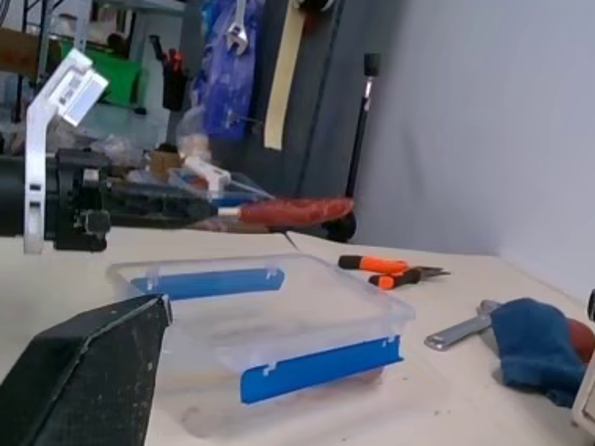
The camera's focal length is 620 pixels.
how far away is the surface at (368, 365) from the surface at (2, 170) 0.269 metres
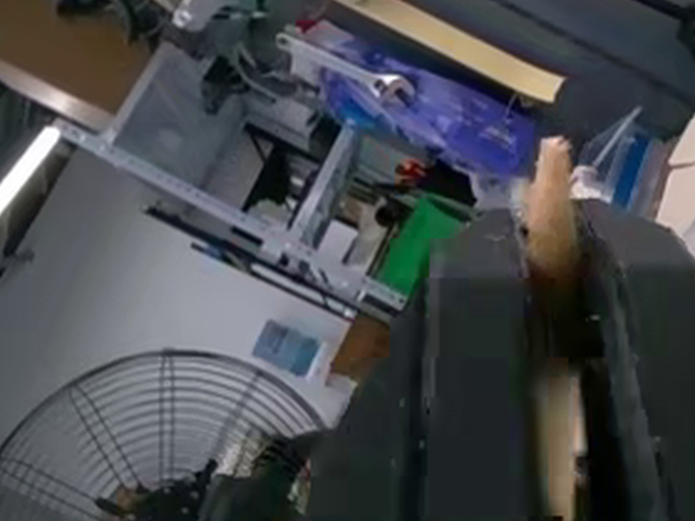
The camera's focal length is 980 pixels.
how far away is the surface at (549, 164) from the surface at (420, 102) 1.453 metres
